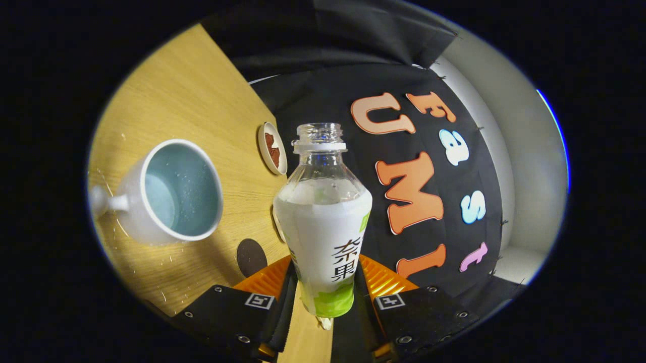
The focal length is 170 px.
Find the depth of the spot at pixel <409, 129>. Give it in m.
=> Approx. 0.708 metres
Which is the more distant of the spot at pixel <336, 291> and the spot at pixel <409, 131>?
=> The spot at pixel <409, 131>
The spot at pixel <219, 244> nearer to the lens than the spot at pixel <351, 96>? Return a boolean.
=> True
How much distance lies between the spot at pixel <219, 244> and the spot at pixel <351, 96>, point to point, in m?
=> Approx. 0.909 metres
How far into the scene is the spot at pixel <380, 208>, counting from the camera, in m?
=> Approx. 0.651 metres
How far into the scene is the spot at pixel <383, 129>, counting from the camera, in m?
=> Approx. 0.710 metres
